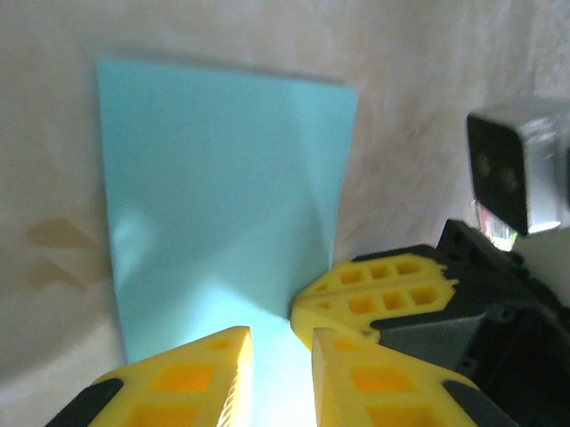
Q: Find which of pixel (143, 125) and pixel (444, 189) lies farther from the camera.
A: Pixel (444, 189) is deeper.
Q: How far is it from pixel (444, 189) over to pixel (387, 157)?
A: Looks like 8.5 cm.
Q: Need depth of pixel (408, 112) from the camera.
A: About 18.0 cm.
Q: how much deeper in the frame is pixel (387, 157) than pixel (44, 25)
A: It's 10.5 cm deeper.
Q: How far from the camera would you say pixel (69, 120) is?
A: About 7.9 cm.
Q: Length of the straight line joining pixel (69, 120) and pixel (44, 25)?
A: Straight line: 1.9 cm.
Q: camera to pixel (478, 234) distance pls
A: Depth: 16.9 cm.
